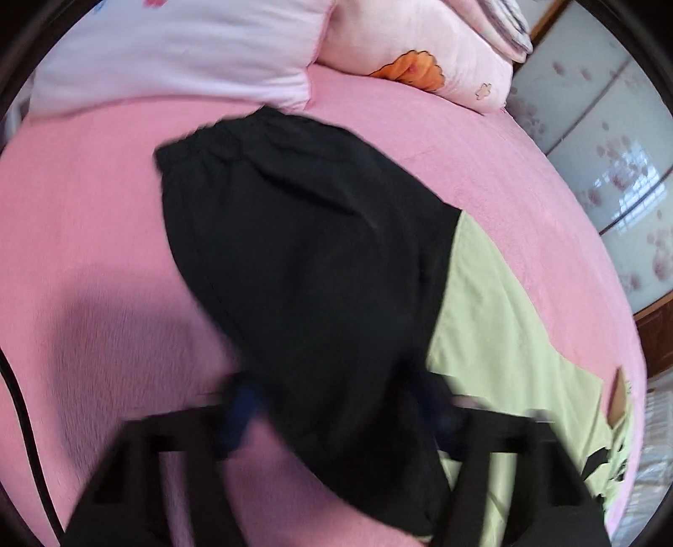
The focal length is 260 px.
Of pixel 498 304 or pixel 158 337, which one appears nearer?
pixel 158 337

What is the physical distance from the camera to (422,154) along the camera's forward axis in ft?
0.722

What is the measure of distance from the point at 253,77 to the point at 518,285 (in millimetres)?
292

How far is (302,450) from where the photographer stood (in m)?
0.084

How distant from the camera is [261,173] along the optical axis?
0.419 feet

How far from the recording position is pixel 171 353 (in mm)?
86

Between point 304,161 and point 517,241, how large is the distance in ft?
0.739

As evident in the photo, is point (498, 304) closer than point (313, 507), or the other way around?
point (313, 507)

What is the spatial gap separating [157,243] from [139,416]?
79 millimetres

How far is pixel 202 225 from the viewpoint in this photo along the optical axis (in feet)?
0.352

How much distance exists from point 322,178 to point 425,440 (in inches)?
5.37

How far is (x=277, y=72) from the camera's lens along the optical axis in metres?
0.173

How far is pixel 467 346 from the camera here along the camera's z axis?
123 mm

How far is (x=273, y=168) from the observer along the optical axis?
0.420 feet

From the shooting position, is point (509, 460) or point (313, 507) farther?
point (509, 460)

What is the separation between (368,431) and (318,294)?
0.191 feet

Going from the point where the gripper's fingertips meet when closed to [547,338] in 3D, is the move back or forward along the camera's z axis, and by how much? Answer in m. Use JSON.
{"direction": "forward", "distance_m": 0.038}

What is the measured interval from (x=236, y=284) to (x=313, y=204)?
5.6 centimetres

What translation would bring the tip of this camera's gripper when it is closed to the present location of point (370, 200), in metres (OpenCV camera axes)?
(0.020, -0.082, 0.006)

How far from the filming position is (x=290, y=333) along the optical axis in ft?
0.321

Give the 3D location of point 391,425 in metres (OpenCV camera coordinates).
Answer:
(0.022, 0.055, 0.091)

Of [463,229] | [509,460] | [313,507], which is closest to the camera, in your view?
[313,507]

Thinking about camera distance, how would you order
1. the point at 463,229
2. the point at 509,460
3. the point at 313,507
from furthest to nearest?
1. the point at 463,229
2. the point at 509,460
3. the point at 313,507

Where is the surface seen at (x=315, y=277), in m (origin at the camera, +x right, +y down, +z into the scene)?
(-0.008, -0.004, 0.108)

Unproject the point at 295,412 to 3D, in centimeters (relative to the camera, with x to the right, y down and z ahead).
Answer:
(-1.5, 4.6, 8.7)

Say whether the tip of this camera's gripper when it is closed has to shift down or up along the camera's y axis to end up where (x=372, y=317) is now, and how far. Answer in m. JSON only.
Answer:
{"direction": "up", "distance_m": 0.022}

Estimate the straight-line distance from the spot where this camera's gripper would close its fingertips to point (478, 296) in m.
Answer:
0.092
